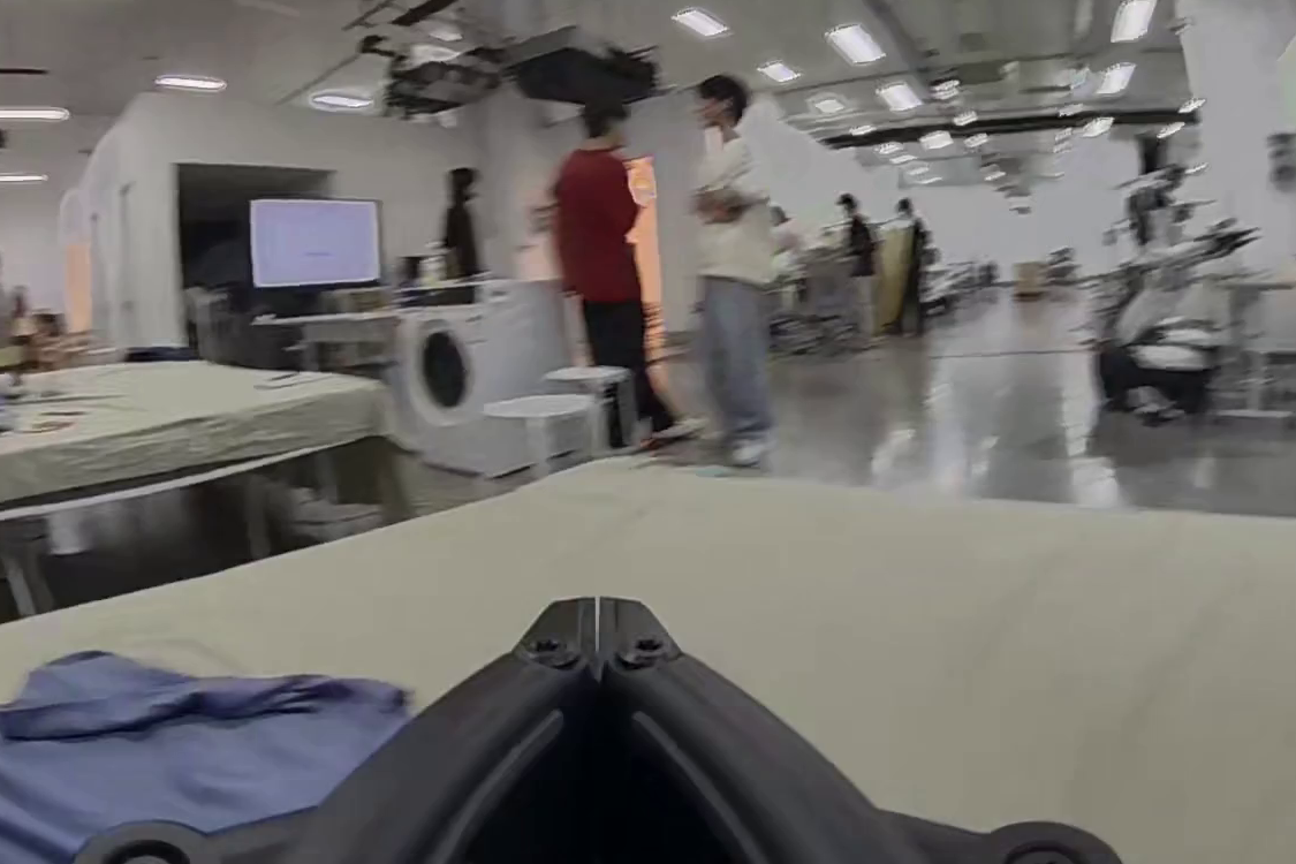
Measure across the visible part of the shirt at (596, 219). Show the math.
Real size ≈ 70.6 cm
Endpoints: (596, 149), (596, 303)
Apparent size = 303 − 149 = 154 px
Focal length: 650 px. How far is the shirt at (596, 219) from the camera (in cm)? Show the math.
Distance from the camera = focal length × real size ÷ apparent size = 650 × 70.6 ÷ 154 = 298.0 cm
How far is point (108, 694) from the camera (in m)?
0.39
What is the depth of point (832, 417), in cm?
376.5
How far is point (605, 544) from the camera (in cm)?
83.3
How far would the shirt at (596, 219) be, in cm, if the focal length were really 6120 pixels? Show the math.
Distance from the camera = focal length × real size ÷ apparent size = 6120 × 70.6 ÷ 154 = 2805.7 cm
